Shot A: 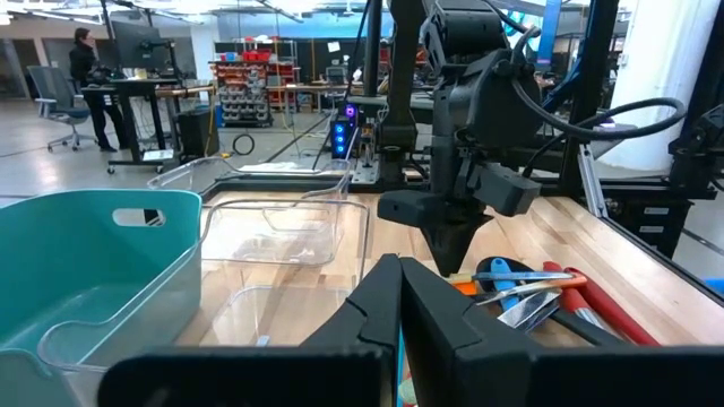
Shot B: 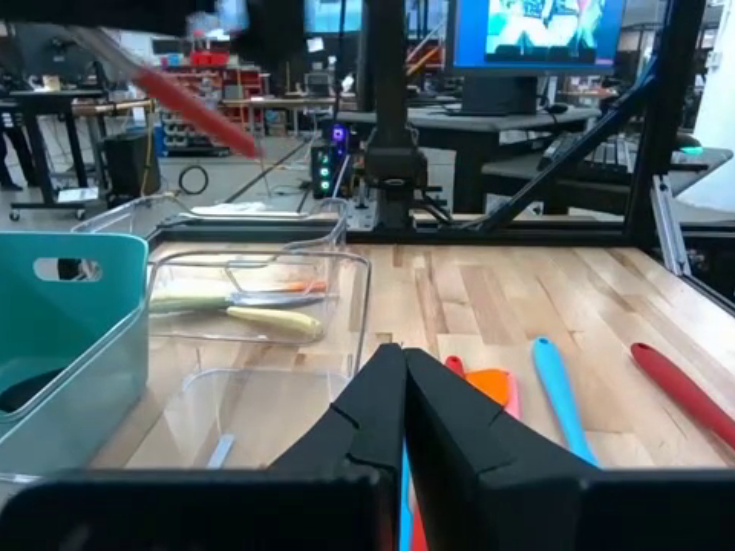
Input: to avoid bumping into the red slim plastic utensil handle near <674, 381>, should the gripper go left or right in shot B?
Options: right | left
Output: left
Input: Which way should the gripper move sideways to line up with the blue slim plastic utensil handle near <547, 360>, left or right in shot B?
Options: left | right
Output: right
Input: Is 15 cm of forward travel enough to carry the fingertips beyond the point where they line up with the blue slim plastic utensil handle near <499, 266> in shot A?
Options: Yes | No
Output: No
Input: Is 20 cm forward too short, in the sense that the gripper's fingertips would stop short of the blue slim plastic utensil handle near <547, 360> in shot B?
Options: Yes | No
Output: Yes
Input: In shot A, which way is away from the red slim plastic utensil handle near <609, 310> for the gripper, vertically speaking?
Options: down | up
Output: up
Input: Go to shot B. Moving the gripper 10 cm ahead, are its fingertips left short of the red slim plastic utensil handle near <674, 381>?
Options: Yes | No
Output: Yes
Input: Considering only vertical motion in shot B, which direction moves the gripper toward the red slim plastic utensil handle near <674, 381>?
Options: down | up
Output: down
